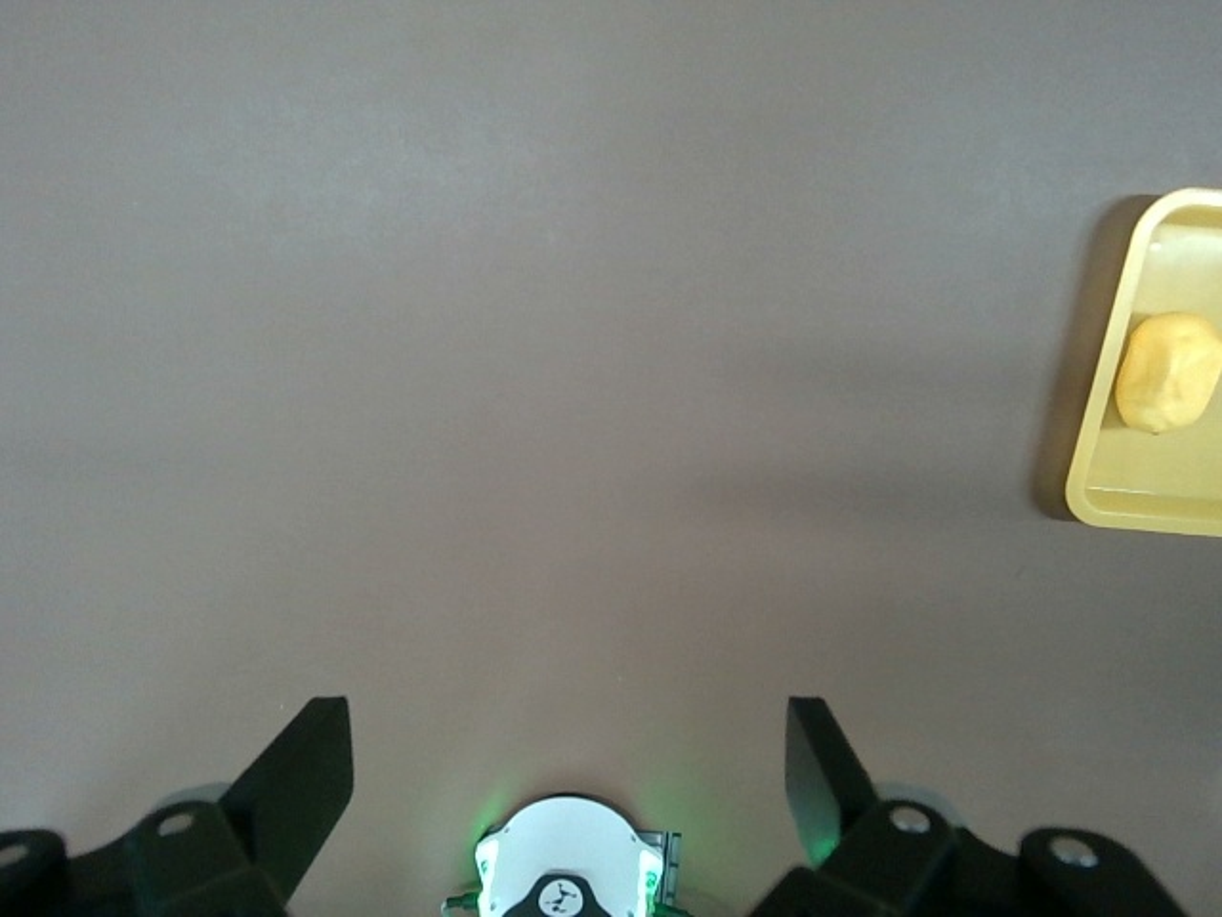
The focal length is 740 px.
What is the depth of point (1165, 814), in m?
0.690
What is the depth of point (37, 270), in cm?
61.1
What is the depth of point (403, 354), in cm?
61.5
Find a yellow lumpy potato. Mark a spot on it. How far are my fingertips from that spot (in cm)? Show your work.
Where the fingertips would meet: at (570, 746), depth ≈ 16.4 cm
Yellow lumpy potato: at (1169, 373), depth ≈ 55.8 cm
Forward = object depth − fingertip depth = 55.8 − 16.4 = 39.4 cm
Right of the fingertips ≈ 43.1 cm
Down from the fingertips ≈ -13.3 cm
Distance = √(forward² + right² + down²) = √(39.4² + 43.1² + (-13.3)²) = 59.9 cm
